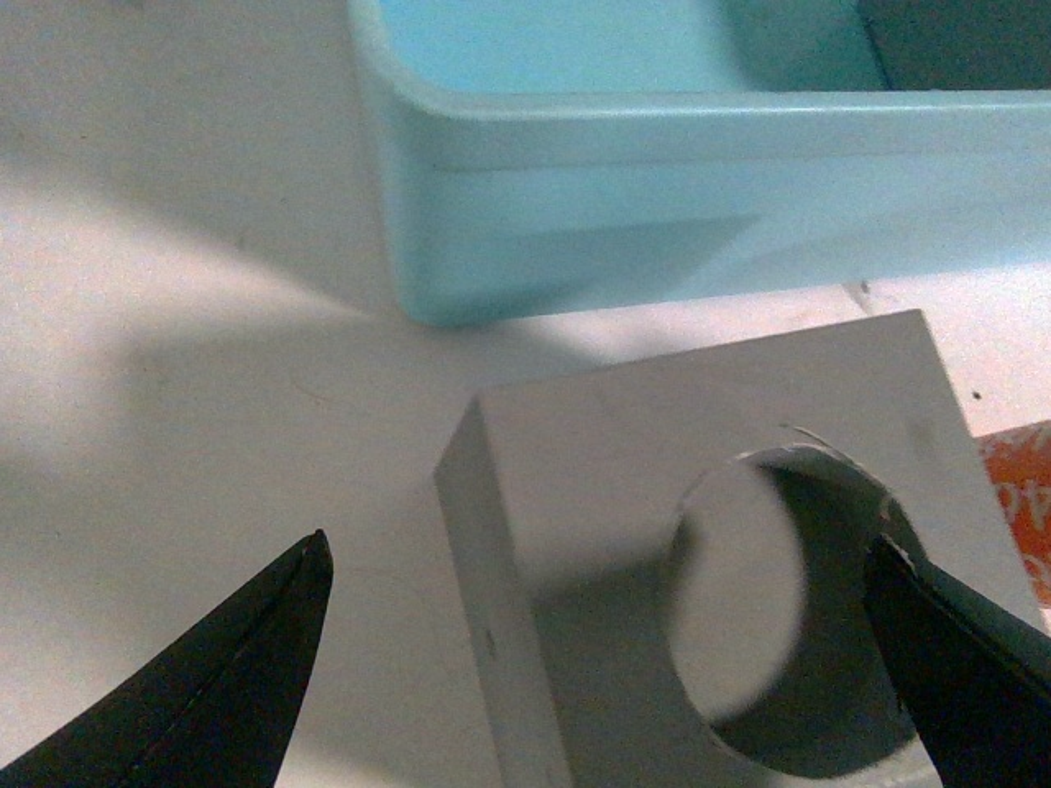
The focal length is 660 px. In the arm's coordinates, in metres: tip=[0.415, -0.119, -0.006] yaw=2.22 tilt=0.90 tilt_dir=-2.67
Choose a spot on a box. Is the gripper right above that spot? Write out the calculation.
Box: pixel (618, 632)
Going straight down, the gripper lands at: (582, 541)
Error right in the image ≈ 0.004 m
Error up in the image ≈ -0.013 m
Image right, in the arm's axes = (cos(yaw), sin(yaw)) = (cos(2.22), sin(2.22)) = (-0.605, 0.797)
Image up, in the arm's axes = (-sin(yaw), cos(yaw)) = (-0.797, -0.605)
Move = error right * image right + error up * image up = 0.004 * (-0.605, 0.797) + (-0.013) * (-0.797, -0.605) = (0.008, 0.011) m
Target = tip + move = (0.415, -0.119) + (0.008, 0.011) = (0.423, -0.108) m
Length of the move = sqrt(0.008^2 + 0.011^2) = 0.014 m
Lined up (within 0.02 m)? 0.014 < 0.02, so yes
